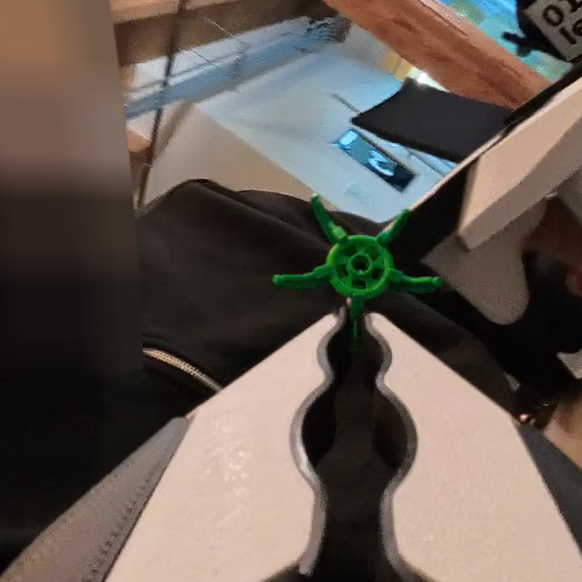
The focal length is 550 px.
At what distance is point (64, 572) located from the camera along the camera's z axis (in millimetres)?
69

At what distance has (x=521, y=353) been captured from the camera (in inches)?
16.27

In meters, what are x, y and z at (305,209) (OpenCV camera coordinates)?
(0.016, -0.066, 0.500)

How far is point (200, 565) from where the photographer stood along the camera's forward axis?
6.8 centimetres

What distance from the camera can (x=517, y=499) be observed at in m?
0.073

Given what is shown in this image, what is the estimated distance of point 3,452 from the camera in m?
0.319

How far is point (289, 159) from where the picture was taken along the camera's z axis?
487.1 centimetres

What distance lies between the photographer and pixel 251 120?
5.019m

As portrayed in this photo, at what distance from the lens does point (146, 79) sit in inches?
181.27

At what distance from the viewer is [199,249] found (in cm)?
44.2
